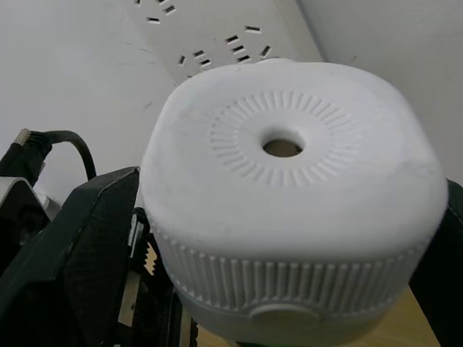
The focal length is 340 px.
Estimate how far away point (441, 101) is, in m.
0.185
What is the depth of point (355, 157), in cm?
6.7
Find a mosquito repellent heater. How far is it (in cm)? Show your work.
Location: (293, 192)
Edge pixels: (140, 193), (444, 211)
Apparent size = √((444 - 140)² + (211 - 193)²) = 305 px
Actual size ≈ 5.9 cm
Depth = focal length · actual size / apparent size = 340 · 5.9 / 305 = 6.6 cm
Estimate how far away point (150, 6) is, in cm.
17.9
